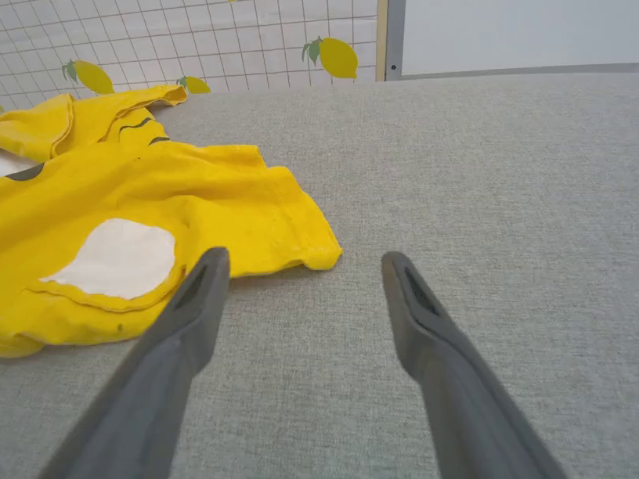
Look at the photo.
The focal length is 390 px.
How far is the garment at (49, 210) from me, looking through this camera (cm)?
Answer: 21.8cm
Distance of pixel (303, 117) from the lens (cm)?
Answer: 32.1cm
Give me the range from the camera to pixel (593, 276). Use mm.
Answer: 189mm
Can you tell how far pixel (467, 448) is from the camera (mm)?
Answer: 64mm
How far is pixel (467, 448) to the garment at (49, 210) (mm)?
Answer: 245mm
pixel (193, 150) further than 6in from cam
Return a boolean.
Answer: true
